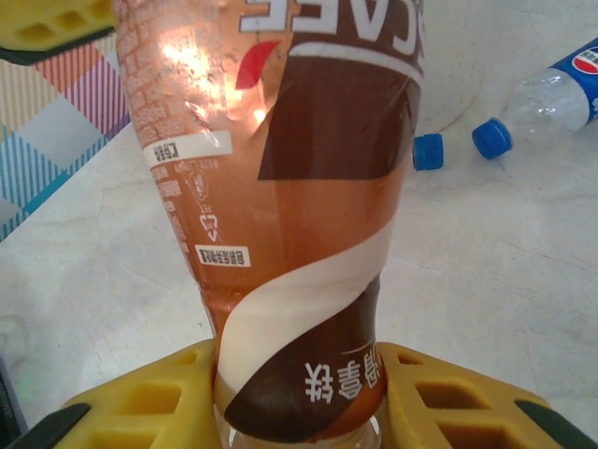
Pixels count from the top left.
[INFO] closest to lens, point (x=448, y=168) or point (x=76, y=266): point (x=448, y=168)
[INFO] closest to lens, point (x=62, y=140) or point (x=463, y=397): point (x=463, y=397)
[INFO] closest to lens, point (x=75, y=232) or point (x=122, y=123): point (x=75, y=232)
[INFO] point (x=106, y=227) camera range (mm): 461
[INFO] range point (x=448, y=168) to point (x=75, y=232) (mm): 457
